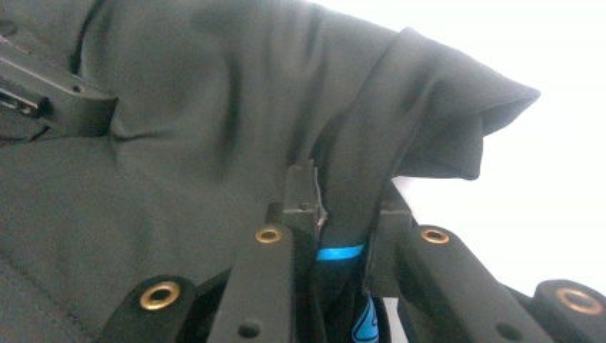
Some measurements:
<question>Guess how far the garment near 215,129 is from the lens. [centimeters] Answer in JSON.</question>
<answer>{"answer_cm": 14.8}</answer>
<question>How far is the surface at 342,67 located from the surface at 360,280? [centimeters] Answer in JSON.</question>
<answer>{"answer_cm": 8.3}</answer>
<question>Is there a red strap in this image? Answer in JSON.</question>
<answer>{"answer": false}</answer>
